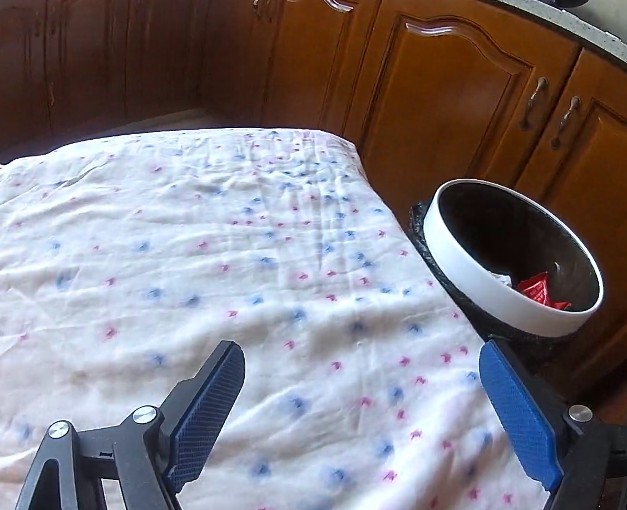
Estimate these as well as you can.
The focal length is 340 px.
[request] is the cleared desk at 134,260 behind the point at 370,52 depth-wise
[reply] No
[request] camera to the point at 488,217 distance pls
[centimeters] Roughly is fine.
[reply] 35 cm
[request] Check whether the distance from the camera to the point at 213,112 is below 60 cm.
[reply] No
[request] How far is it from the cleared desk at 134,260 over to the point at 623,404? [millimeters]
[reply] 963 mm
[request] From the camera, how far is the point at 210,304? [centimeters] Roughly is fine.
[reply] 22 cm
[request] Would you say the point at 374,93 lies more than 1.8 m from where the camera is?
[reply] No
